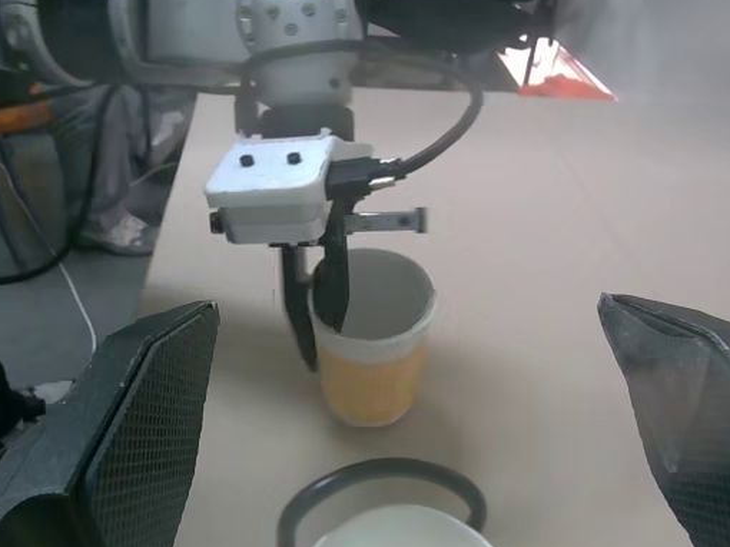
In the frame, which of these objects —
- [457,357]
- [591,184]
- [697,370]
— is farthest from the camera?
[591,184]

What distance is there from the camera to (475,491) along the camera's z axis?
303 mm

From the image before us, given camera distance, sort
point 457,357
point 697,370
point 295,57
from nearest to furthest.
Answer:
point 697,370 < point 295,57 < point 457,357

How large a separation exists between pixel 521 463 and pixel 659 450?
0.828 ft

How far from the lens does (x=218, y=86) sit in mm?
296

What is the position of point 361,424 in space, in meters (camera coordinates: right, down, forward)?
(-0.002, 0.086, 0.325)

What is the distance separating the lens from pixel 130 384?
2.75 inches

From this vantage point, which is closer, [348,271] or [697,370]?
[697,370]

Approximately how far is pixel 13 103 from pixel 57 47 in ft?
0.155

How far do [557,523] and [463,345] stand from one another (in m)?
0.123

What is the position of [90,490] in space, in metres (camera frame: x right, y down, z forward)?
(-0.029, 0.023, 0.059)

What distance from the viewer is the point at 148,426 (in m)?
0.071

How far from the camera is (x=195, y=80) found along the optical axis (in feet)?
0.958

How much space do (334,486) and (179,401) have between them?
0.235 m

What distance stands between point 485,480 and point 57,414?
28.1 centimetres

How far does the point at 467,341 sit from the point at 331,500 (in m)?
0.144

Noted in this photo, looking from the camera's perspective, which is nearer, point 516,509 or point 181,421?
point 181,421

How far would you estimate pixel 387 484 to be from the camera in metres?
0.300

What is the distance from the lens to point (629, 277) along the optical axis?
0.460m

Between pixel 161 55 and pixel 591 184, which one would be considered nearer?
pixel 161 55

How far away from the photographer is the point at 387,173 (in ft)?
0.841

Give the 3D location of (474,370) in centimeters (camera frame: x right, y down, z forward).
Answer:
(7.0, 6.2, 36.4)

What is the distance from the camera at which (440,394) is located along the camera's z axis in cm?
34.8
